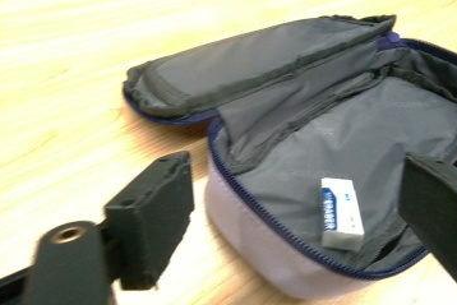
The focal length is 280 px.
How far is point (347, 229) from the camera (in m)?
0.127
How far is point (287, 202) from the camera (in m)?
0.162
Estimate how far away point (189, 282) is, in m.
0.137
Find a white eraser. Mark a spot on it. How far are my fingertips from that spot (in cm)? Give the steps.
Where the fingertips would meet: pixel (291, 170), depth ≈ 11.4 cm
White eraser: pixel (341, 212), depth ≈ 13.6 cm
Ahead = object depth - fingertip depth = 13.6 - 11.4 = 2.2 cm
Right of the fingertips ≈ 2.6 cm
Down from the fingertips ≈ 2.2 cm
Straight-line distance = √(ahead² + right² + down²) = √(2.2² + 2.6² + 2.2²) = 4.1 cm
